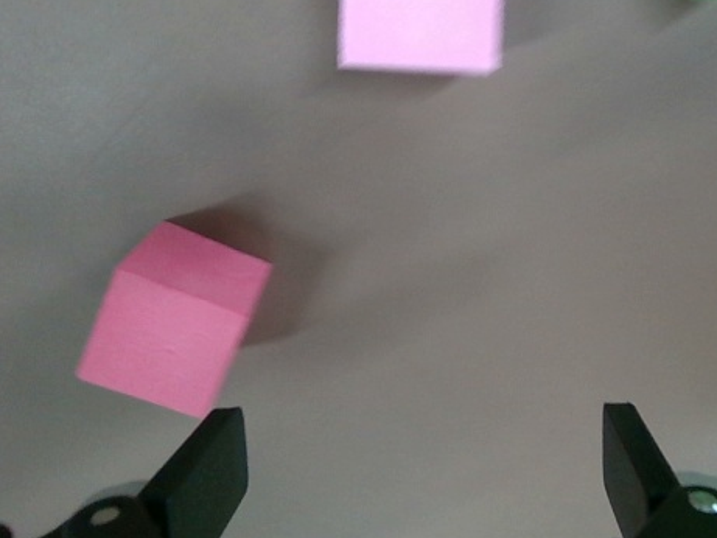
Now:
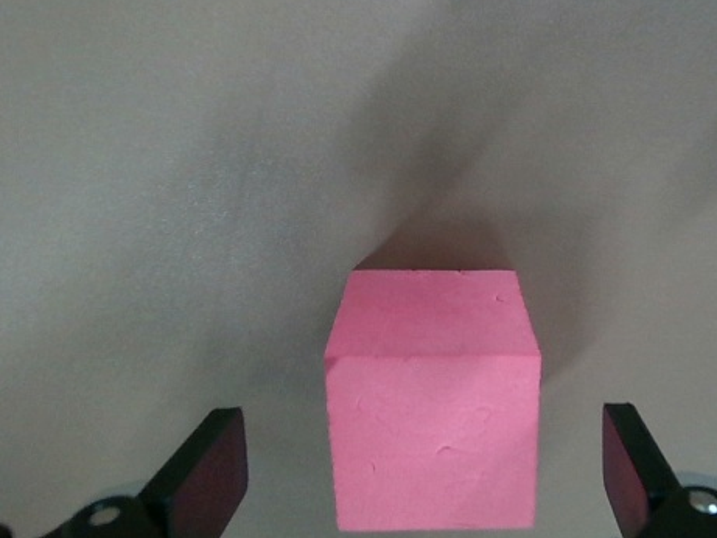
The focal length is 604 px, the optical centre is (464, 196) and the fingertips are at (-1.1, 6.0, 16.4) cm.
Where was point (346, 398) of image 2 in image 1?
[120, 297]
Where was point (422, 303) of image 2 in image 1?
[197, 260]
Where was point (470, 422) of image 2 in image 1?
[190, 340]
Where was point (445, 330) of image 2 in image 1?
[202, 282]
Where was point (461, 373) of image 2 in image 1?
[198, 310]
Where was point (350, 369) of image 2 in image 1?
[131, 281]
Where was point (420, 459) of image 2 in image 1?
[150, 351]
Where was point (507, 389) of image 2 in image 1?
[221, 329]
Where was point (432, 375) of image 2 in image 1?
[180, 304]
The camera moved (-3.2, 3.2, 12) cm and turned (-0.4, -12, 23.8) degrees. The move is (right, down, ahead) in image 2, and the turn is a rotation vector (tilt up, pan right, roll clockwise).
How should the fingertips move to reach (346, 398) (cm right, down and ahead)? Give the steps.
Same point in image 1: (120, 297)
Lens distortion: small
With the camera's turn undone = (120, 297) rotated by (0.4, 12, -23.8) degrees = (330, 380)
Disparity in y = 380 − 398 = -18 px
Pixels from centre = 380 − 196 = 184 px
Depth = (focal length × move down − pixels from centre × move ahead) / disparity = (604 × 3.2 − 184 × 12) / (-18) = (1932.8 − 2208) / (-18) = -275.2 / (-18) = 15.3 cm
Right of the camera = (x − centre x) × depth / focal length = (346 − 464) × 15.3 / 604 = -3.0 cm
Down from the camera = (y − centre y) × depth / focal length = (398 − 196) × 15.3 / 604 = 5.1 cm
From the fingertips = (right, down, depth) − fingertips = (-3.0, 5.1, 15.3) − (-1.1, 6.0, 16.4) = (-1.9, -0.9, -1.1) cm
Would the fingertips close on that exact spot? yes
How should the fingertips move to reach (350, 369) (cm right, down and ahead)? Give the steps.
Same point in image 1: (131, 281)
Lens distortion: small, but the point shifts too little to triangulate reliably
Depth ≈ 15.2 cm
Right of the camera = (x − centre x) × depth / focal length = (350 − 464) × 15.2 / 604 = -2.9 cm
Down from the camera = (y − centre y) × depth / focal length = (369 − 196) × 15.2 / 604 = 4.4 cm
From the fingertips = (right, down, depth) − fingertips = (-2.9, 4.4, 15.2) − (-1.1, 6.0, 16.4) = (-1.8, -1.6, -1.2) cm
Would the fingertips close on that exact spot? maybe
